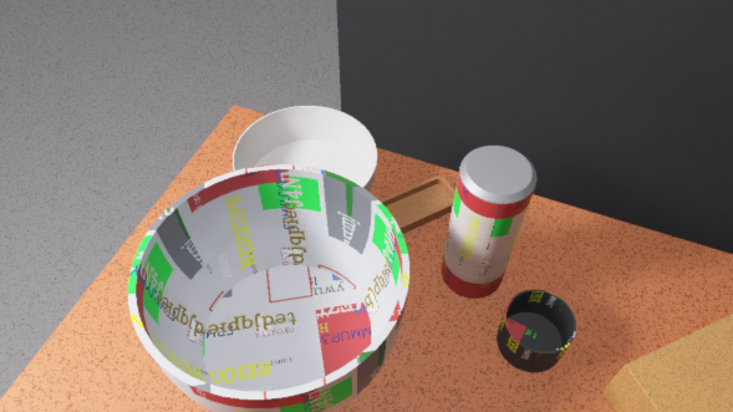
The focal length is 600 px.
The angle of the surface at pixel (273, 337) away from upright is 90 deg.
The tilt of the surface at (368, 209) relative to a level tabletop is 88 deg.
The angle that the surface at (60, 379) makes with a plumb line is 90 deg.
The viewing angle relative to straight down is 39 deg.
